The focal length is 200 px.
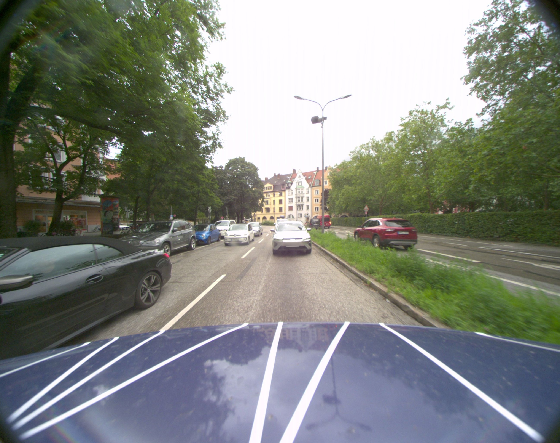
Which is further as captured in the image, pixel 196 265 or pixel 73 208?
pixel 73 208

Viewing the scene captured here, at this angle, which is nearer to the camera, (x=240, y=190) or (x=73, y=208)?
(x=73, y=208)

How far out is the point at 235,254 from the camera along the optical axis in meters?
9.97

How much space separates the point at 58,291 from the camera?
230 cm

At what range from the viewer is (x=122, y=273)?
3.14 meters

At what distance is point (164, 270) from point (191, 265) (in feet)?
12.7

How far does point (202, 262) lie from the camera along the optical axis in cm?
837

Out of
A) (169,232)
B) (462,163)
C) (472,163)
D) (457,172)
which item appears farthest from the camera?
(457,172)

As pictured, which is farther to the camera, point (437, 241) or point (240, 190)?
point (240, 190)

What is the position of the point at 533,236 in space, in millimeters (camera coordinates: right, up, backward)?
(13531, -698, -10538)

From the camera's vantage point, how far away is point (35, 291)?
7.52 ft

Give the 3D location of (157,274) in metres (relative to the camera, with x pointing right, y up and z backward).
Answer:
(-2.48, -1.02, -3.94)

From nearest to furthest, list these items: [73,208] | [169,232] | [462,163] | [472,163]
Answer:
[169,232] < [472,163] < [462,163] < [73,208]

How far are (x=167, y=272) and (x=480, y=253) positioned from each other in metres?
13.7

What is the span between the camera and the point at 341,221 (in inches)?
1729

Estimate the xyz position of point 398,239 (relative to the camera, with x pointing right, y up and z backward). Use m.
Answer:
(5.12, -0.71, -8.54)

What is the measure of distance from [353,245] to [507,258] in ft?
21.1

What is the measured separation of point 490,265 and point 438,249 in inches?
166

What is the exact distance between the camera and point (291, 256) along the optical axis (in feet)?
29.9

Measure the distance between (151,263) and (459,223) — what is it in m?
19.5

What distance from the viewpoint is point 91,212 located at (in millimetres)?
27083

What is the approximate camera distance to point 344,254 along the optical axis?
7.99 meters

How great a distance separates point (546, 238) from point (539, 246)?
0.50 m
